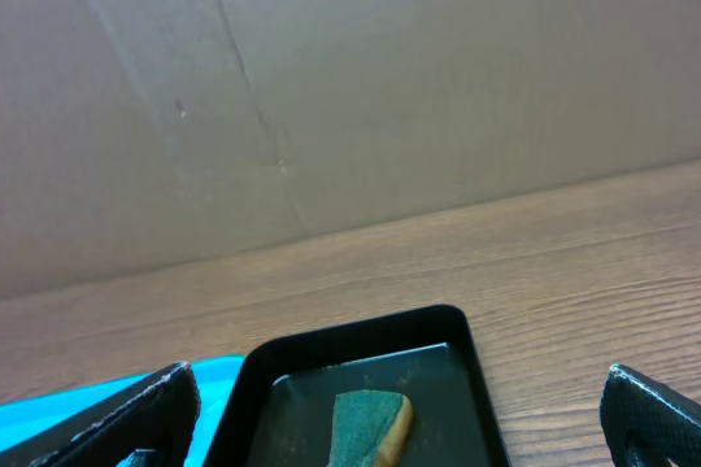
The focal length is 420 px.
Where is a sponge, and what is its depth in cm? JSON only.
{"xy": [364, 426], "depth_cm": 27.8}
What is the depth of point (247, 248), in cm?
65.8
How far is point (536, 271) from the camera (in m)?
0.439
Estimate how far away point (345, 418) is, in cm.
28.6
